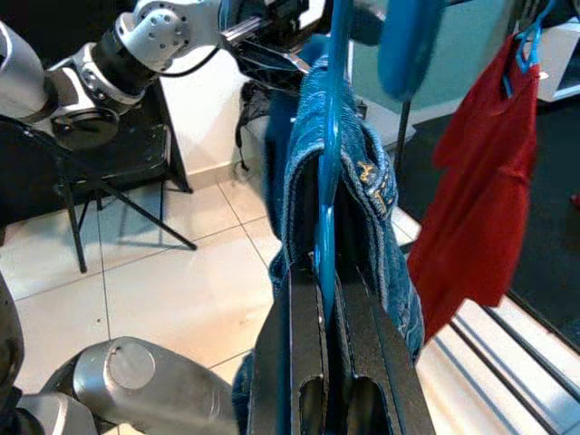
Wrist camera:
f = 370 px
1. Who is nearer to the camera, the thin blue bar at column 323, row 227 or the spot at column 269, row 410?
I'd say the spot at column 269, row 410.
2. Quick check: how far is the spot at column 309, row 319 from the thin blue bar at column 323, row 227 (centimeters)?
Around 2.5 centimeters.
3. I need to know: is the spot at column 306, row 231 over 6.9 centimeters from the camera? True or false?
true
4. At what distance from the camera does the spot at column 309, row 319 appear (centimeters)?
About 7.3 centimeters.
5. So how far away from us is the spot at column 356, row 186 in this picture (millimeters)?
The depth is 95 millimeters.
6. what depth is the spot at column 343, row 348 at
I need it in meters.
The spot at column 343, row 348 sits about 0.070 meters away.
